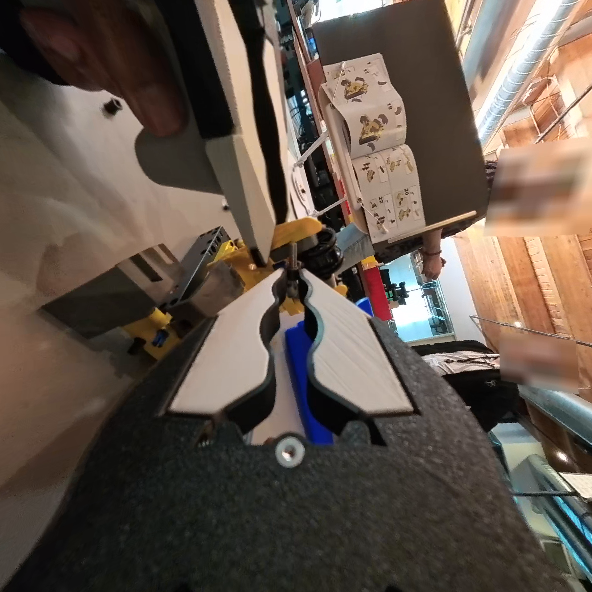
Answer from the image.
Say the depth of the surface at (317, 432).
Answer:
Roughly 0.32 meters
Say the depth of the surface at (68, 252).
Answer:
Roughly 0.12 meters
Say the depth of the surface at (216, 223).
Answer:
Roughly 0.26 meters
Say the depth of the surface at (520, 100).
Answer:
Roughly 3.41 meters
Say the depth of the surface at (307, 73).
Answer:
Roughly 1.83 meters
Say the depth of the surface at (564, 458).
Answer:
Roughly 4.69 meters
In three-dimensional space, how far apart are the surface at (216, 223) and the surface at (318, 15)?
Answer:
Roughly 5.83 meters
